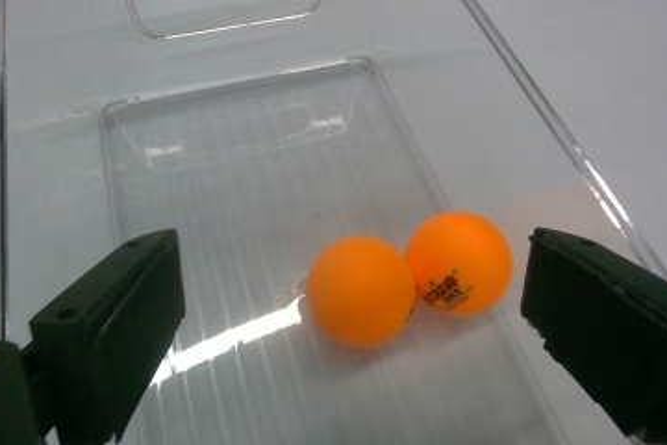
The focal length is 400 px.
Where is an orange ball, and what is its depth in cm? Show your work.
Location: (360, 280)
Edges: (306, 292), (414, 292)
Size in pixels = 414 − 306 = 108 px
Physical size ≈ 3.8 cm
Depth = focal length × physical size / size in pixels = 400 × 3.8 / 108 = 14.1 cm
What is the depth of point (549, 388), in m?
0.165
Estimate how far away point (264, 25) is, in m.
0.241
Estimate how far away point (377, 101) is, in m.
0.223
